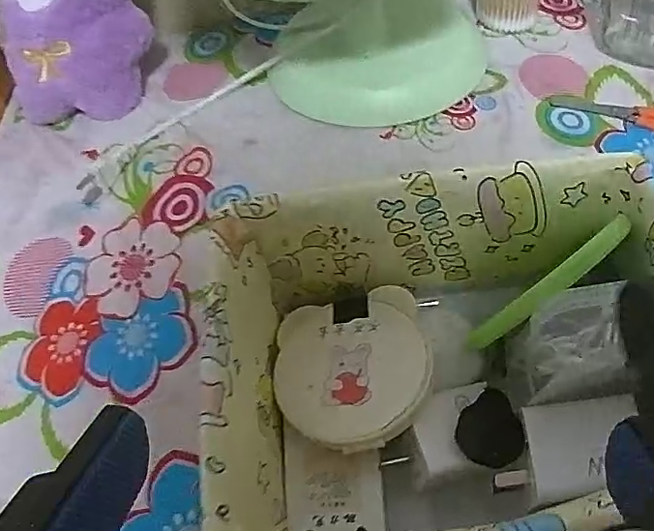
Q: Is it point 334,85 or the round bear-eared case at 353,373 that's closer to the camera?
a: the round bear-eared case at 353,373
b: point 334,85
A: a
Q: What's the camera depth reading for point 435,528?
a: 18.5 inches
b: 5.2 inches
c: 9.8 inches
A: c
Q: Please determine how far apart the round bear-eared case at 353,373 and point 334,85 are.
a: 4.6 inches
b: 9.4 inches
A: b
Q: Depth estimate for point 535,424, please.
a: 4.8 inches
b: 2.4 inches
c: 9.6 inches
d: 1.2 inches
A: c
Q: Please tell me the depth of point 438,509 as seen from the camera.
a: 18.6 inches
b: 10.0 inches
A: b
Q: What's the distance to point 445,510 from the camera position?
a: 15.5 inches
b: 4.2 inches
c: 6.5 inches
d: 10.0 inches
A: d
